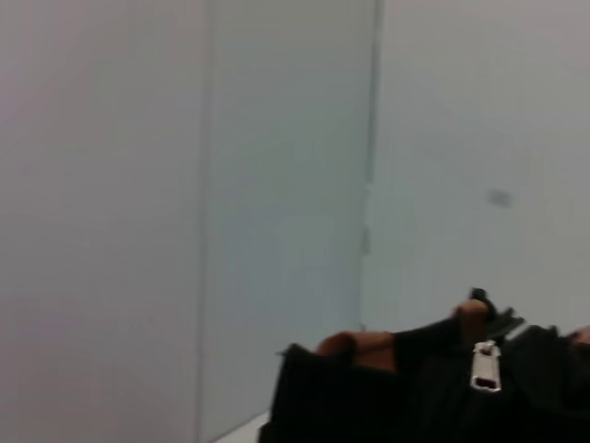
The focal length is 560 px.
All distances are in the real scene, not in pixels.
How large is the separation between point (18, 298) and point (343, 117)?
53.0 centimetres

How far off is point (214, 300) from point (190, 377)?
0.280 ft

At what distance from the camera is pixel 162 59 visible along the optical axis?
21.02 inches

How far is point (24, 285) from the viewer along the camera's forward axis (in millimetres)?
441

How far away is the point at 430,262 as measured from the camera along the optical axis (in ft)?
2.870

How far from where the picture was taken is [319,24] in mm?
753

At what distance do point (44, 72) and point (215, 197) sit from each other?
22.1 centimetres

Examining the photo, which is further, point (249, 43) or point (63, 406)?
point (249, 43)

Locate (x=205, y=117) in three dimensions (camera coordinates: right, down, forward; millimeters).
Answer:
(-87, -111, 586)

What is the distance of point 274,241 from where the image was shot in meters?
0.709

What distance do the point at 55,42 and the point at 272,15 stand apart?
296 millimetres

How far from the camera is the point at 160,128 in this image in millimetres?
538

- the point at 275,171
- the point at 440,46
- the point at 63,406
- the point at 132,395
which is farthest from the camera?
the point at 440,46

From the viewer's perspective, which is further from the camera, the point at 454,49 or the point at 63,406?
the point at 454,49

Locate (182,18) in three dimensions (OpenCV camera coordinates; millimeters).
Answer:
(-104, -199, 550)

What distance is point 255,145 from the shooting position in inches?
25.92

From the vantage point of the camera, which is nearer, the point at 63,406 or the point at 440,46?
the point at 63,406

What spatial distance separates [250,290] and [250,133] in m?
0.188

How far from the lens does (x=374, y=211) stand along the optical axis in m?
0.917

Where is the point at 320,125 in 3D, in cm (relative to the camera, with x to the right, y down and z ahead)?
(4.3, -13.5, 77.5)

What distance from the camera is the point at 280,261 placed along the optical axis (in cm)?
72.6

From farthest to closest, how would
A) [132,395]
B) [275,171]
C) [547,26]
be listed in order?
[547,26], [275,171], [132,395]

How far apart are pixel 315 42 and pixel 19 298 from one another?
1.624ft
